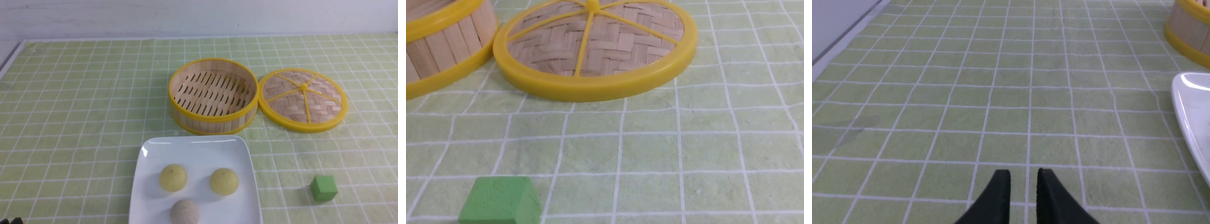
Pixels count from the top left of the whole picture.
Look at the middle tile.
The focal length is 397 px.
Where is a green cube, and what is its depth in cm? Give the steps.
Position in the image: (497, 213)
Edge pixels: (459, 214), (541, 214)
Apparent size = 541 - 459 = 82 px
Physical size ≈ 5.2 cm
Depth = focal length × physical size / apparent size = 397 × 5.2 / 82 = 25.2 cm
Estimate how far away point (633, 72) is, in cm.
39.0
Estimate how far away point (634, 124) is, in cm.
35.5
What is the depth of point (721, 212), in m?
0.279
